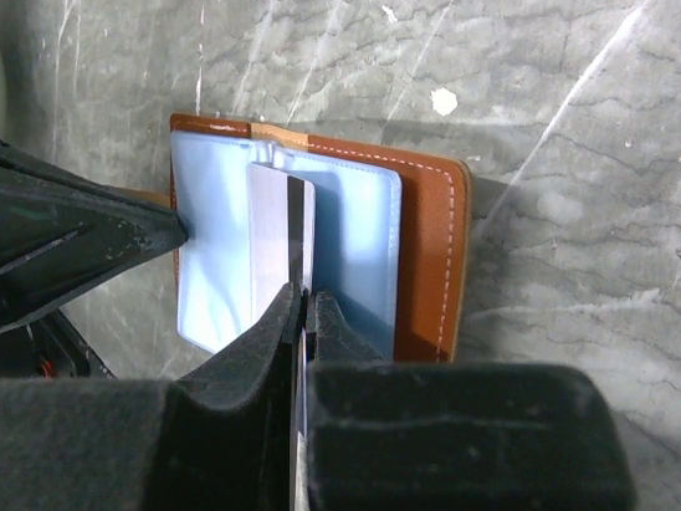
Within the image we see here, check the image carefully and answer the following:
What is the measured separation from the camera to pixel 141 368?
305mm

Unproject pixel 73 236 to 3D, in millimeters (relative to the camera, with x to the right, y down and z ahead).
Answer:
(-106, -7, 190)

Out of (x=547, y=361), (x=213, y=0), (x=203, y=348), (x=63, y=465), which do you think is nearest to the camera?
(x=63, y=465)

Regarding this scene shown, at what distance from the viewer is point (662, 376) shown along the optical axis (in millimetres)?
106

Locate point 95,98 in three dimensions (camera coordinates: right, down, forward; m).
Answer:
(-0.142, -0.091, 0.275)

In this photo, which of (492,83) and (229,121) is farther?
(229,121)

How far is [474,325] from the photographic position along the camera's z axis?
5.29 inches

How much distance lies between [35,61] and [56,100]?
4.3 centimetres

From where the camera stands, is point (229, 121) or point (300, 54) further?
point (229, 121)

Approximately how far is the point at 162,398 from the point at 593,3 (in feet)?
0.36

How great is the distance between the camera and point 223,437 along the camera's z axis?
47 mm

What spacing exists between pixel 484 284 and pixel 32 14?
35.4cm

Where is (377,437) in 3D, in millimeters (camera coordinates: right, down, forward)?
(2, 12, 32)

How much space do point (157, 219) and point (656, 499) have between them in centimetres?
18.5

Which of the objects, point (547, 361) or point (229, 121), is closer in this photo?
point (547, 361)

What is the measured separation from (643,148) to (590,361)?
0.161 feet

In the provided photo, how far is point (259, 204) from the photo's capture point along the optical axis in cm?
17.6

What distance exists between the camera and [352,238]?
147 millimetres

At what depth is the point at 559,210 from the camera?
4.43 inches

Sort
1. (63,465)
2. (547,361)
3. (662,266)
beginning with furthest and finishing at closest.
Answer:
1. (547,361)
2. (662,266)
3. (63,465)

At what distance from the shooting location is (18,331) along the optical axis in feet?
1.32

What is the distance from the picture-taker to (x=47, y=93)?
12.87 inches

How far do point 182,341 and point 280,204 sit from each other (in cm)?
12.9
